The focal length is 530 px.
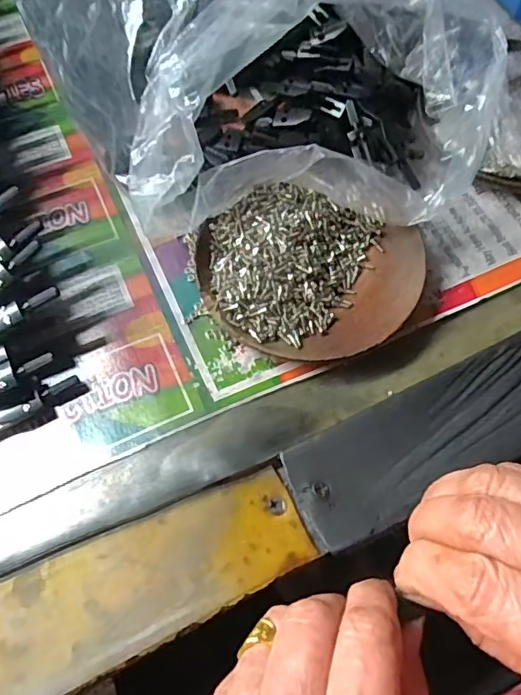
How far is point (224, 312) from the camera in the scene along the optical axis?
0.264 metres

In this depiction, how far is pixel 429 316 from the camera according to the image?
0.908ft

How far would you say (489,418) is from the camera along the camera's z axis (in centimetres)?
25.0

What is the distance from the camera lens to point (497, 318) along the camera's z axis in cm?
27.9

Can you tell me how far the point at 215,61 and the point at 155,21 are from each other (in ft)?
0.145

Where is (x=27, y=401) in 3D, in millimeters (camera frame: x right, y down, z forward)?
(-109, 25, 250)

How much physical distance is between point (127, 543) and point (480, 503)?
0.147m

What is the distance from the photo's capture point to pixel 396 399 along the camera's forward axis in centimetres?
24.9

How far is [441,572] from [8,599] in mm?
176

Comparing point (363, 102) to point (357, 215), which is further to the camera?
point (363, 102)

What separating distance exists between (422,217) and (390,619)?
187 millimetres

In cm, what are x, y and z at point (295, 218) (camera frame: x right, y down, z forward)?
(1.8, -6.6, 27.3)

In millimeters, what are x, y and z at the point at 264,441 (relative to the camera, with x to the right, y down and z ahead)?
(2, 44, 250)

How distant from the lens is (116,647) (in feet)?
0.691

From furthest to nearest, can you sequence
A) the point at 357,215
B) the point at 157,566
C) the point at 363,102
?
1. the point at 363,102
2. the point at 357,215
3. the point at 157,566

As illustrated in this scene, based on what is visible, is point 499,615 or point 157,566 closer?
point 499,615

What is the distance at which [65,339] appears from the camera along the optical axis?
0.276 metres

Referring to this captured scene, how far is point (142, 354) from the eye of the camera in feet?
0.889

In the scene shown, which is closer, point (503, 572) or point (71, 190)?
point (503, 572)

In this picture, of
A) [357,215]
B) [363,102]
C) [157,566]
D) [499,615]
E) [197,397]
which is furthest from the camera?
[363,102]

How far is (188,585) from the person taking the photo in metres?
0.225

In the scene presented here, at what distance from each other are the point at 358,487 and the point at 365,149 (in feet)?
0.615

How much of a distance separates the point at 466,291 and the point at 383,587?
0.160m
